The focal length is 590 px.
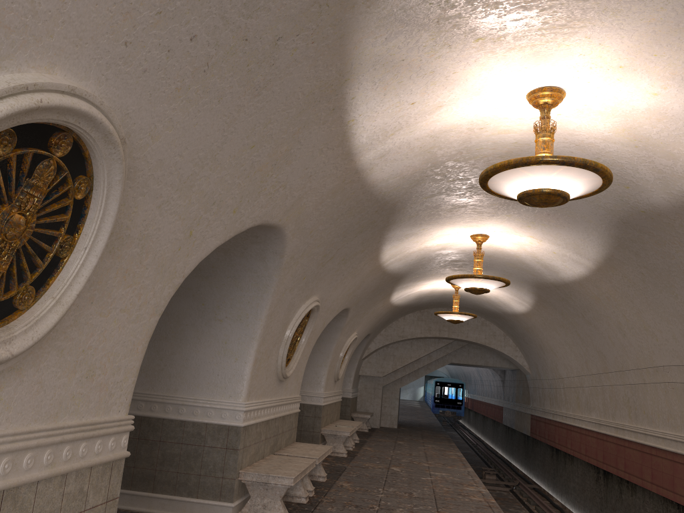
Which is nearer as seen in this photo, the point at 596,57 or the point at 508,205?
the point at 596,57

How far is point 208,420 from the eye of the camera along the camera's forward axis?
21.1 feet

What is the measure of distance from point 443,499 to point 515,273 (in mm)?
4803

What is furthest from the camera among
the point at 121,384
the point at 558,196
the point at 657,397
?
the point at 657,397

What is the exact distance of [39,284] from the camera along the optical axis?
2.80 m

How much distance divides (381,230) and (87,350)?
16.9ft

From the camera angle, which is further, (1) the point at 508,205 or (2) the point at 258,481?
(1) the point at 508,205

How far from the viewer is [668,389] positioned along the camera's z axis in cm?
865

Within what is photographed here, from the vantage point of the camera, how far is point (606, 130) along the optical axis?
5278 millimetres

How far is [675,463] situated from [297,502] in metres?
5.42

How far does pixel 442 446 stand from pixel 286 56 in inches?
565

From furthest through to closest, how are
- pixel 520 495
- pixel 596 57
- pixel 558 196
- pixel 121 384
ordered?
pixel 520 495, pixel 558 196, pixel 596 57, pixel 121 384

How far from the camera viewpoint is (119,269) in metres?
3.28

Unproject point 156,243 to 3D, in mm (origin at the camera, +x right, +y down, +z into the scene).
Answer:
(-1110, -78, 3549)

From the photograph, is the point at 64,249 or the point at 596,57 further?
the point at 596,57

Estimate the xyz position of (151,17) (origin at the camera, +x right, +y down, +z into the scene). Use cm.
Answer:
(-79, -98, 244)

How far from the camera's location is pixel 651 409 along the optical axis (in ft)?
30.6

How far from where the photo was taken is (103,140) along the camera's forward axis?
2542mm

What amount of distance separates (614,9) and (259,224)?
2.96 meters

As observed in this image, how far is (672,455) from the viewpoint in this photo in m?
8.58

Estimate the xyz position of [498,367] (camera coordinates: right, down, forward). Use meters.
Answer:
(5.47, 3.86, 20.69)

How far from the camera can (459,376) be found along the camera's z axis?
146 feet

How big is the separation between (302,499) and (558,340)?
8.27 metres
